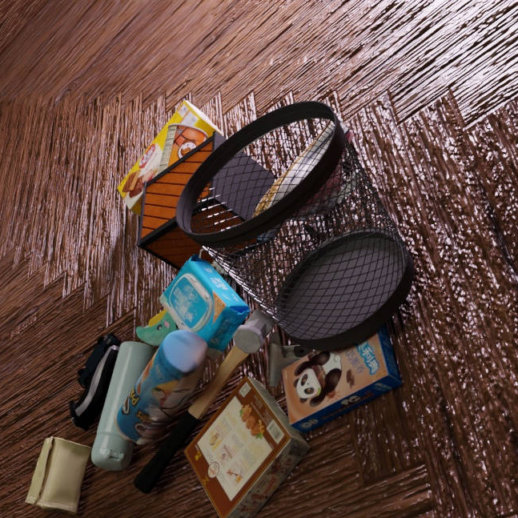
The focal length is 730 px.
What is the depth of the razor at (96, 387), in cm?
130.4
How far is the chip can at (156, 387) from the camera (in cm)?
107.1
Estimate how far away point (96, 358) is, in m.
1.337
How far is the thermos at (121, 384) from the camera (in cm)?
120.5
